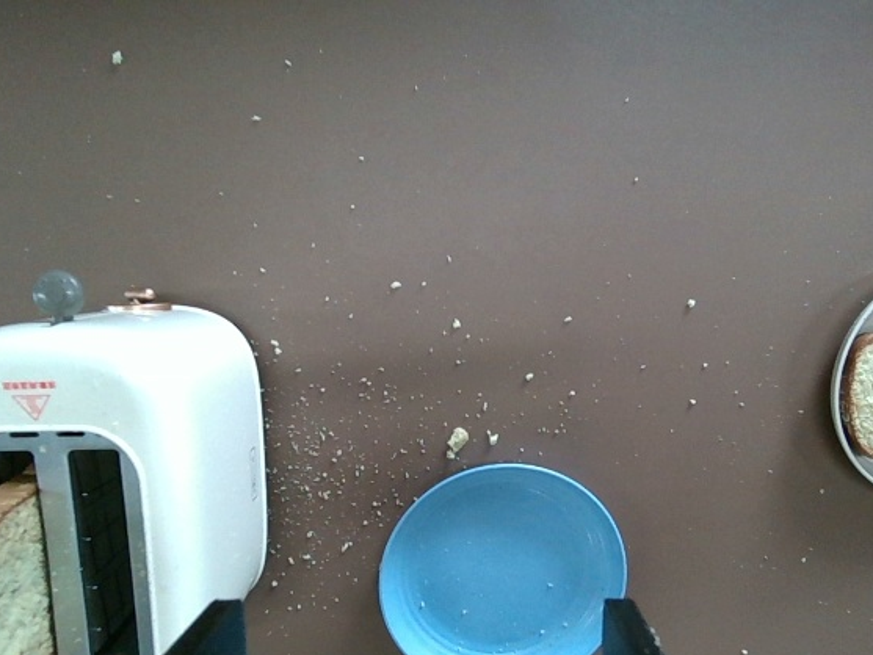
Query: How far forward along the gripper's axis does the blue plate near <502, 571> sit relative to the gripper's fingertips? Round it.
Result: 32 cm.
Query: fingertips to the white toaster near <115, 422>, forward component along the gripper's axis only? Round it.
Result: 13 cm.
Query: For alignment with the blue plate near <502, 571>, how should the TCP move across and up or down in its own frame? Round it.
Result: Right by 4 cm, then down by 12 cm.
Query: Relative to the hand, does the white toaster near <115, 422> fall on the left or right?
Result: Left.
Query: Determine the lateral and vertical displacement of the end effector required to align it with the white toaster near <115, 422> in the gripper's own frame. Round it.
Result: Left by 16 cm, then up by 3 cm.
